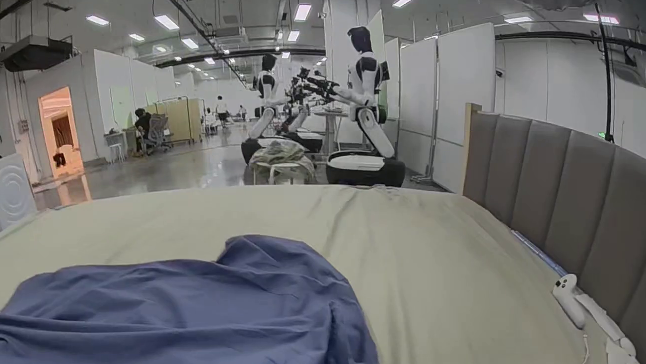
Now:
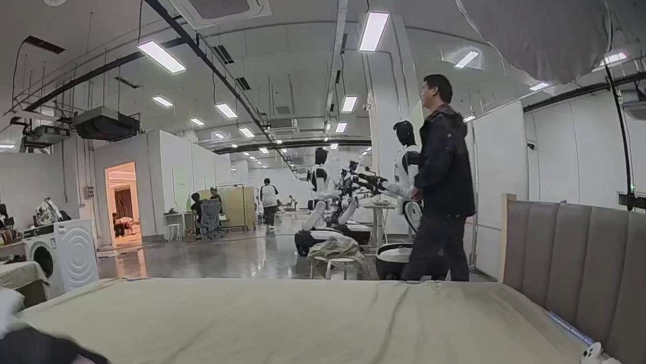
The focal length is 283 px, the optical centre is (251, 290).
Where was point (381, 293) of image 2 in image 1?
[324, 198]
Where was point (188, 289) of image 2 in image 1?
[114, 209]
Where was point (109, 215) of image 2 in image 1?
[47, 146]
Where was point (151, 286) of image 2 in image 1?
[78, 211]
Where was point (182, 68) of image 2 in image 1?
out of view
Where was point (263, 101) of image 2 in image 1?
[209, 11]
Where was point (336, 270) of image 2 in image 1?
[282, 177]
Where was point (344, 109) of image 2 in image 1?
[298, 17]
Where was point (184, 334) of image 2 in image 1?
[100, 259]
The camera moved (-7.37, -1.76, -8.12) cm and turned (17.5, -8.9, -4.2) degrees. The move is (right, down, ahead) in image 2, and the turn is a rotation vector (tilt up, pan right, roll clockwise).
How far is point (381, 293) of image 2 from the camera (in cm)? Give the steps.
In image 1: (324, 198)
Lens distortion: too large to triangulate
Depth by eye ≈ 90.0 cm
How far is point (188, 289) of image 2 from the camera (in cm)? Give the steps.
In image 1: (114, 209)
Lens distortion: too large to triangulate
Depth by eye ≈ 108.6 cm
